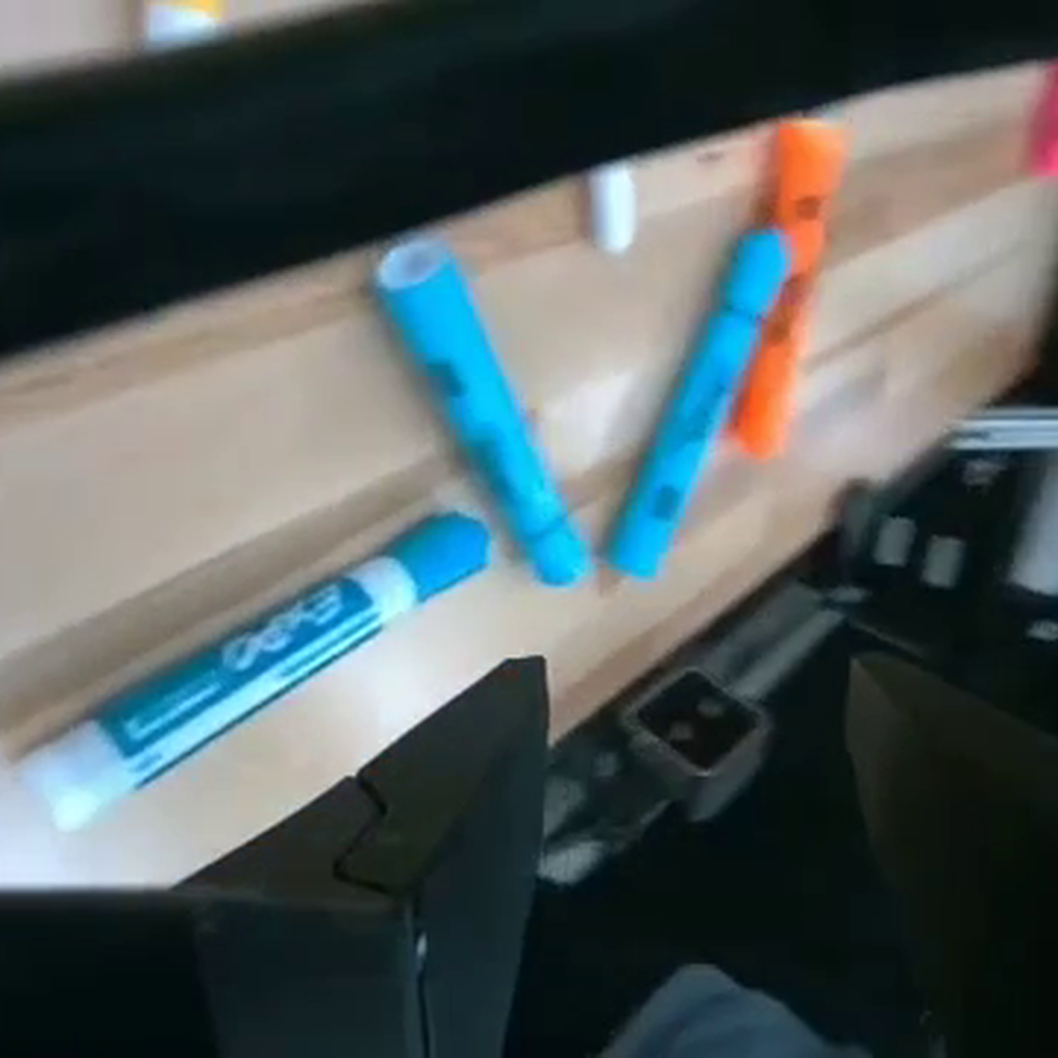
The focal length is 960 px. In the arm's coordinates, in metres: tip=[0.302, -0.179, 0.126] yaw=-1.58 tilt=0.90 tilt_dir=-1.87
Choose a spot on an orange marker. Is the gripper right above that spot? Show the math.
Orange marker: pixel (774, 365)
Where the gripper would land: (133, 395)
Offset right in the picture: about 0.214 m
Offset up in the picture: about -0.060 m, after correcting for the viewing angle (in raw pixels, the point is above the landing spot)
Picture right, in the arm's axes = (cos(yaw), sin(yaw)) = (cos(-1.58), sin(-1.58)) = (-0.009, -1.000)
Picture up, in the arm's axes = (-sin(yaw), cos(yaw)) = (1.000, -0.009)
Move = offset right * picture right + offset up * picture up = 0.214 * (-0.009, -1.000) + (-0.060) * (1.000, -0.009) = (-0.062, -0.213) m
Goal = tip + move = (0.302, -0.179) + (-0.062, -0.213) = (0.240, -0.392) m
Distance to move = sqrt((-0.062)^2 + (-0.213)^2) = 0.222 m
Lined up (within 0.02 m)? 0.222 >= 0.02, so no
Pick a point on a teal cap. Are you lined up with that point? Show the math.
Teal cap: pixel (445, 553)
Where the gripper would land: (133, 395)
Offset right in the picture: about 0.059 m
Offset up in the picture: about -0.061 m
Picture right, in the arm's axes = (cos(yaw), sin(yaw)) = (cos(-1.58), sin(-1.58)) = (-0.009, -1.000)
Picture up, in the arm's axes = (-sin(yaw), cos(yaw)) = (1.000, -0.009)
Move = offset right * picture right + offset up * picture up = 0.059 * (-0.009, -1.000) + (-0.061) * (1.000, -0.009) = (-0.062, -0.058) m
Goal = tip + move = (0.302, -0.179) + (-0.062, -0.058) = (0.240, -0.237) m
Distance to move = sqrt((-0.062)^2 + (-0.058)^2) = 0.085 m
Lined up (within 0.02 m)? 0.085 >= 0.02, so no
